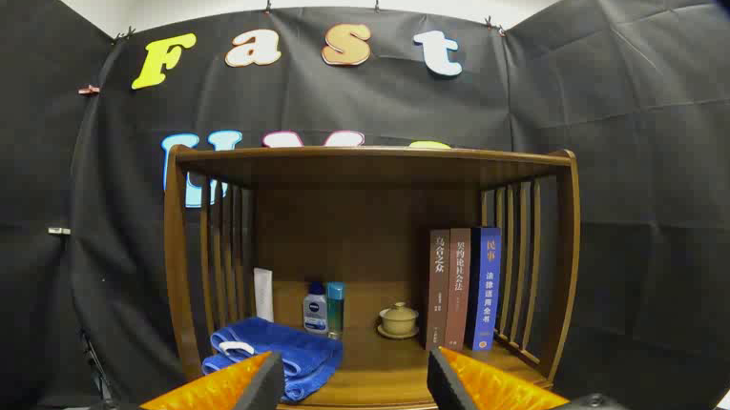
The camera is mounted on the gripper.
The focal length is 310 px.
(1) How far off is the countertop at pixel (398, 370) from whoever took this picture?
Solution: 448 mm
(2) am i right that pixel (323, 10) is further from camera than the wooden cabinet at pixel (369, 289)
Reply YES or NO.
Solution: YES
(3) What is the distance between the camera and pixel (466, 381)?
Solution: 101 mm
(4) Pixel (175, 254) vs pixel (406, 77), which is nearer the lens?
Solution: Pixel (175, 254)
